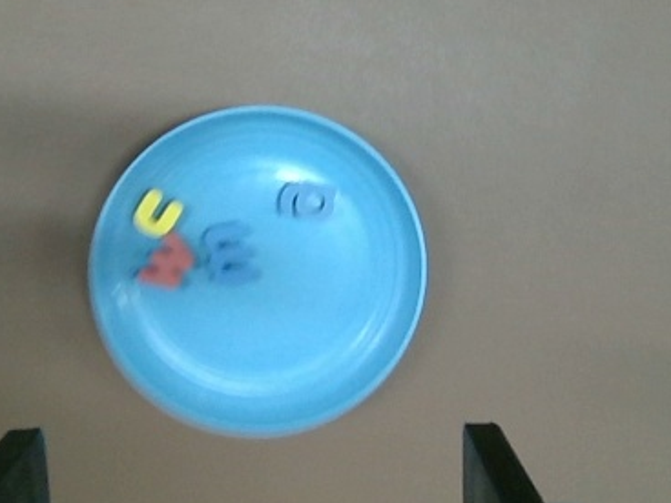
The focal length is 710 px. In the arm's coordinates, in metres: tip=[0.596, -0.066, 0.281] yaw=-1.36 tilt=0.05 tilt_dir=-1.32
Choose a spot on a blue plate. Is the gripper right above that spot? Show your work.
Blue plate: pixel (256, 285)
Going straight down, the gripper lands at: (260, 226)
Offset right in the picture ≈ -0.003 m
Offset up in the picture ≈ -0.037 m
Picture right, in the arm's axes = (cos(yaw), sin(yaw)) = (cos(-1.36), sin(-1.36)) = (0.209, -0.978)
Picture up, in the arm's axes = (-sin(yaw), cos(yaw)) = (0.978, 0.209)
Move = offset right × picture right + offset up × picture up = -0.003 × (0.209, -0.978) + (-0.037) × (0.978, 0.209) = (-0.037, -0.005) m
Target = tip + move = (0.596, -0.066) + (-0.037, -0.005) = (0.559, -0.071) m
Length of the move = √((-0.037)² + (-0.005)²) = 0.037 m
Lined up (within 0.02 m)? 0.037 ≥ 0.02, so no
